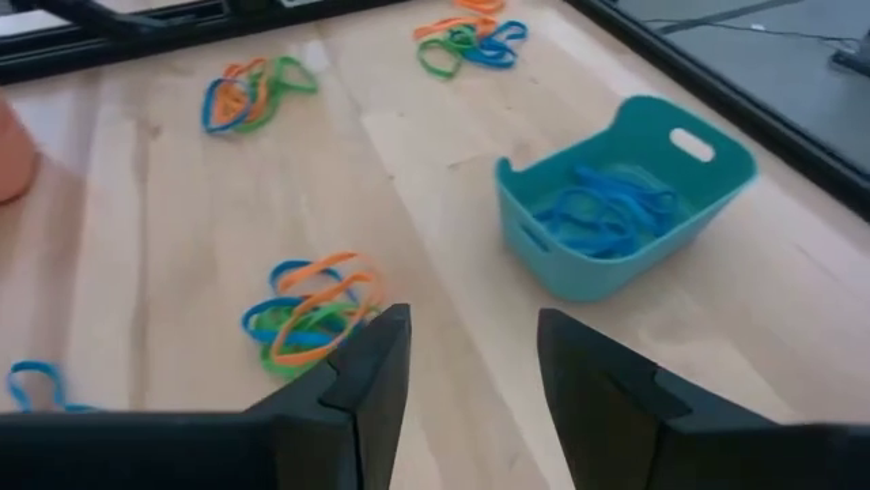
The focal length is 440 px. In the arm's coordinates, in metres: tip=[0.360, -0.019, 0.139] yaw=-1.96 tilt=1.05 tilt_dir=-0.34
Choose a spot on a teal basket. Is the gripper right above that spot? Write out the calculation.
Teal basket: pixel (632, 150)
Where the gripper would land: (485, 470)
Offset right in the picture ≈ 0.128 m
Offset up in the picture ≈ 0.219 m
Picture right, in the arm's axes = (cos(yaw), sin(yaw)) = (cos(-1.96), sin(-1.96)) = (-0.379, -0.925)
Picture up, in the arm's axes = (-sin(yaw), cos(yaw)) = (0.925, -0.379)
Move = offset right × picture right + offset up × picture up = 0.128 × (-0.379, -0.925) + 0.219 × (0.925, -0.379) = (0.154, -0.201) m
Goal = tip + move = (0.360, -0.019) + (0.154, -0.201) = (0.514, -0.220) m
Length of the move = √(0.154² + (-0.201)²) = 0.253 m
Lined up (within 0.02 m)? 0.253 ≥ 0.02, so no
